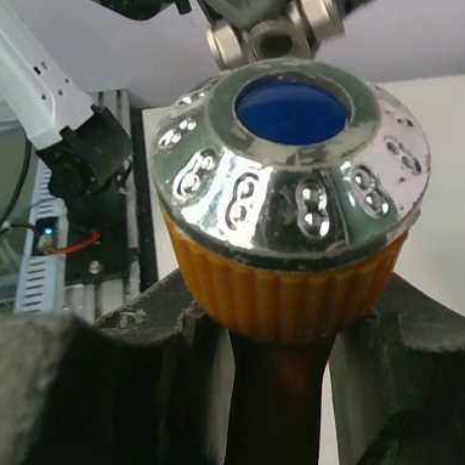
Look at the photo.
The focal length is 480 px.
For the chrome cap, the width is 45 mm.
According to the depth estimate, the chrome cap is 66 mm from the camera.
